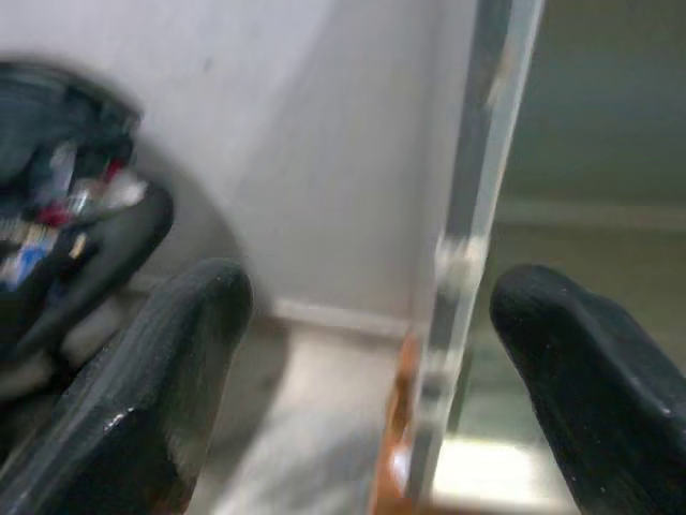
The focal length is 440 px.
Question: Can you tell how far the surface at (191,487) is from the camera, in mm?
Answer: 75 millimeters

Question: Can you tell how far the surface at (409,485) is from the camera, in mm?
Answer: 573 millimeters

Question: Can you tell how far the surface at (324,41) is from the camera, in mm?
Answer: 659 millimeters

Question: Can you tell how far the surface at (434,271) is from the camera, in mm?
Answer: 346 millimeters

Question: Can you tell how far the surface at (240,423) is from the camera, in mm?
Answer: 902 millimeters

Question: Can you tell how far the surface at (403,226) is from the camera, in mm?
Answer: 845 millimeters

